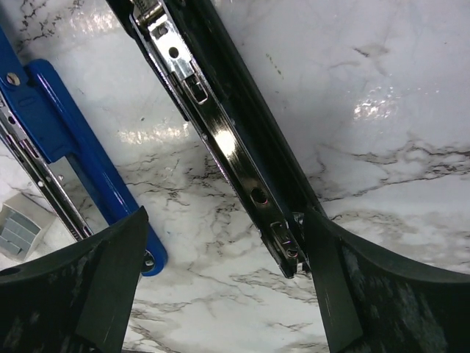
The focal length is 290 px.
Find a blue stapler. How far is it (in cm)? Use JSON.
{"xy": [45, 129], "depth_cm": 14.5}
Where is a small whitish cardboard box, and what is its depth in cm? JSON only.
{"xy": [25, 222], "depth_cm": 20.4}
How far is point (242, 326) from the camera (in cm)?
23.7
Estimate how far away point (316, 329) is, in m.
0.222
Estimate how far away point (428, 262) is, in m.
0.172
